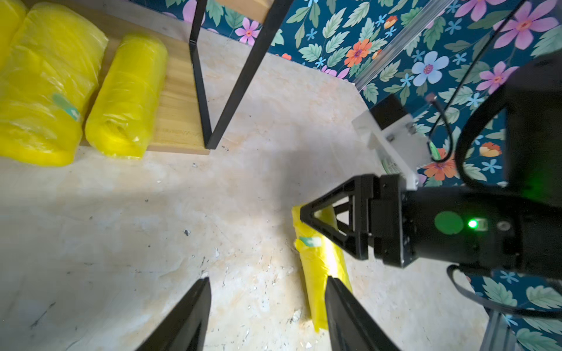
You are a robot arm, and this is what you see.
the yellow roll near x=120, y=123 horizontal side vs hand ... left
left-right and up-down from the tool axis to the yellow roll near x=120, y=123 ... left by 13.3 cm, then up by 5.0 cm
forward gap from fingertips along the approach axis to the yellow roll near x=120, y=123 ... 11.1 cm
